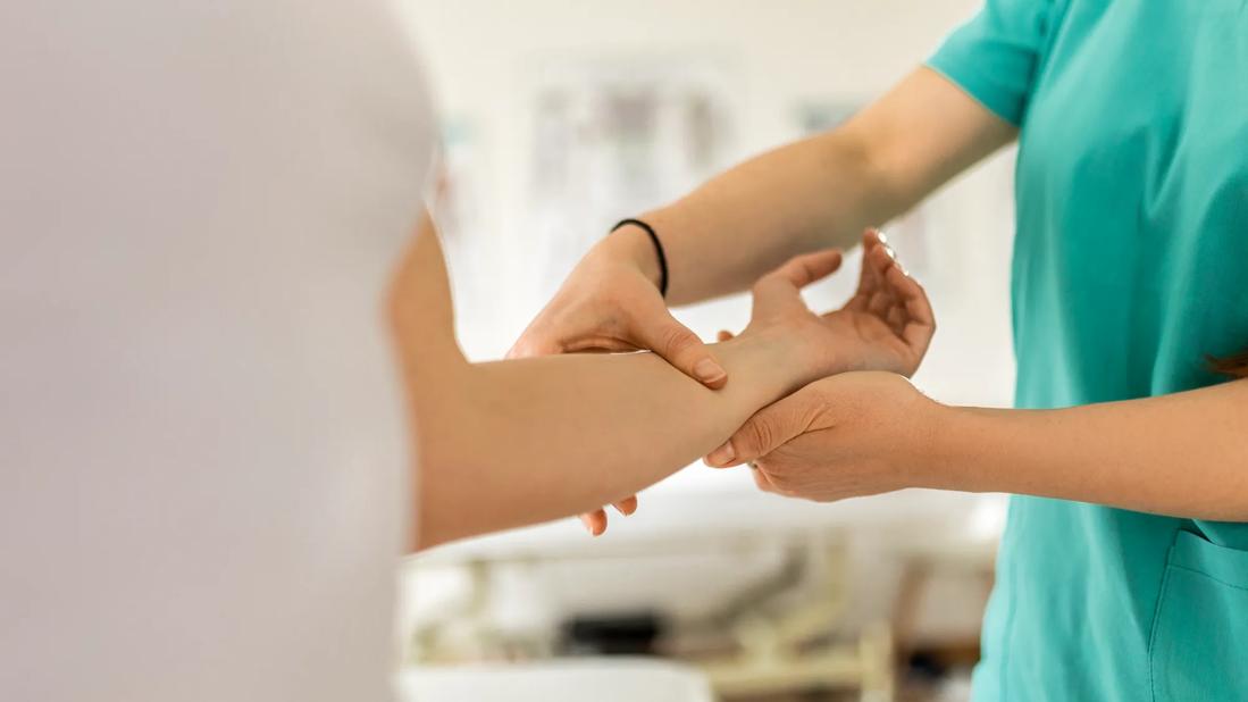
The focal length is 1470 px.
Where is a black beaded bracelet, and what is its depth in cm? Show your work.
Location: (655, 250)
Endpoints: (633, 220), (667, 295)
Size in the image = sqrt((667 - 633)^2 + (295 - 220)^2) = 82 px
Actual size ≈ 5.8 cm
Distance = focal length * actual size / size in the image = 1470 * 5.8 / 82 = 104.0 cm
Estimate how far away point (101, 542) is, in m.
0.60
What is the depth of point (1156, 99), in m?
0.91
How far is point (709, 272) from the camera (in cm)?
106.6
